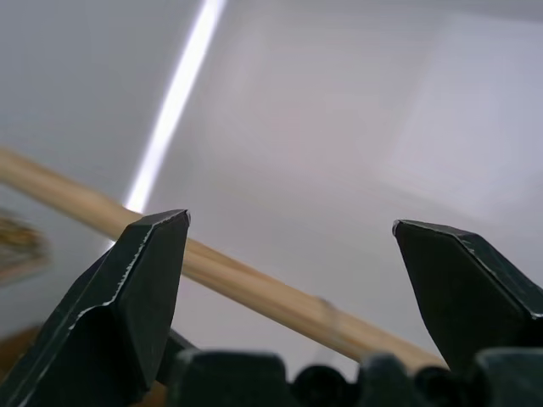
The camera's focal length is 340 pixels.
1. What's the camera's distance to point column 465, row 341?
69 mm
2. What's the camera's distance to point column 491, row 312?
64 mm
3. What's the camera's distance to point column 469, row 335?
68 mm
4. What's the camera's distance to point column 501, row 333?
62 mm
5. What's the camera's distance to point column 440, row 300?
78 mm
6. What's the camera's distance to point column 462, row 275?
71 mm
